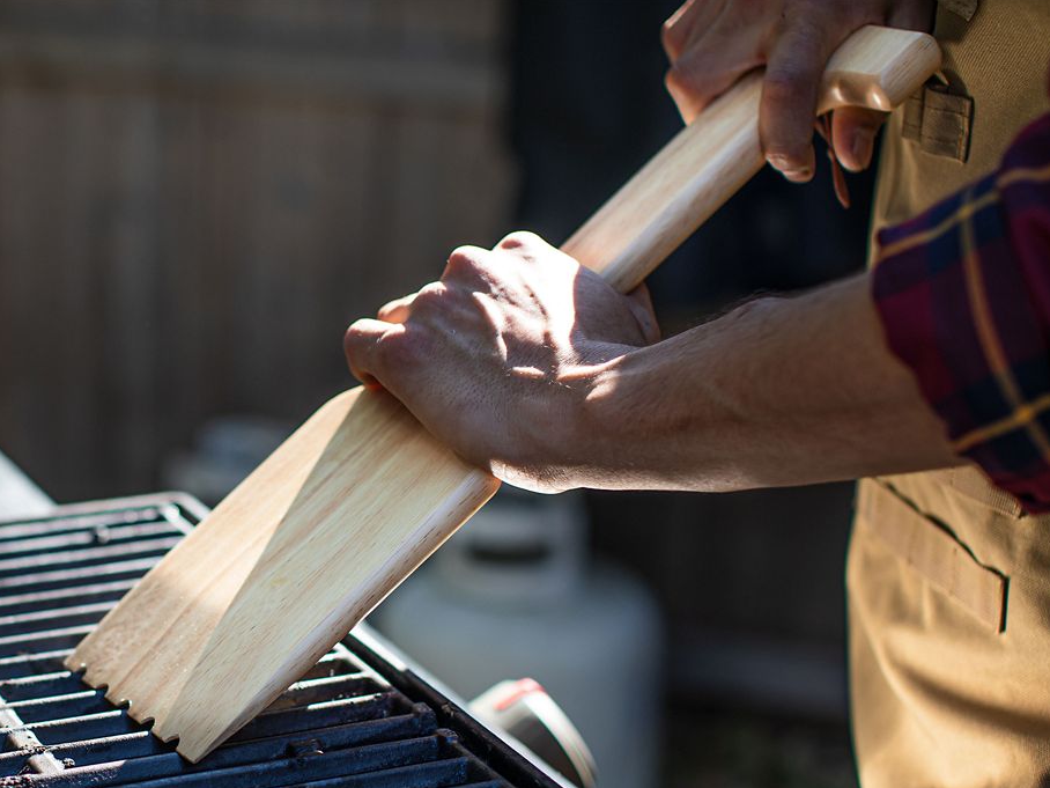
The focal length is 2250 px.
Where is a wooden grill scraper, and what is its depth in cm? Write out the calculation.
Location: (393, 464)
Endpoints: (130, 707), (921, 34)
Span in the image = sqrt((921 - 130)^2 + (707 - 34)^2) = 1039 px
Real span ≈ 51.6 cm
Distance from the camera = focal length * real span / span in the image = 2250 * 51.6 / 1039 = 111.7 cm
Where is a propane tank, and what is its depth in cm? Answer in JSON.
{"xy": [545, 633], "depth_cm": 218.7}
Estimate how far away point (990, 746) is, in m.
1.115
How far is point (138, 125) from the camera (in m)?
2.525
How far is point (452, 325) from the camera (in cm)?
109.5
